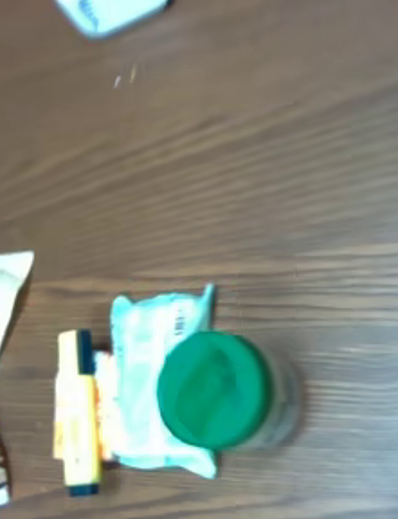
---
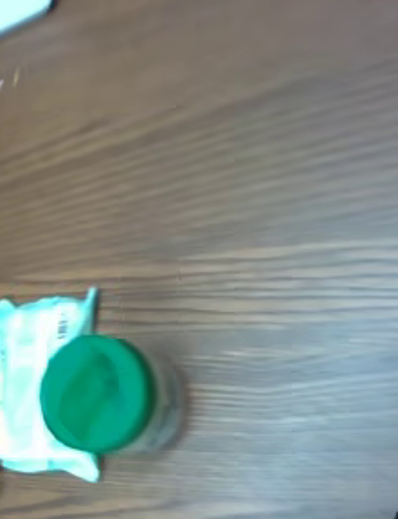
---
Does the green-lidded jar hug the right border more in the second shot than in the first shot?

No.

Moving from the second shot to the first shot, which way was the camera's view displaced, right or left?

Left.

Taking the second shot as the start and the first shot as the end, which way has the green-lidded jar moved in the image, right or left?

Right.

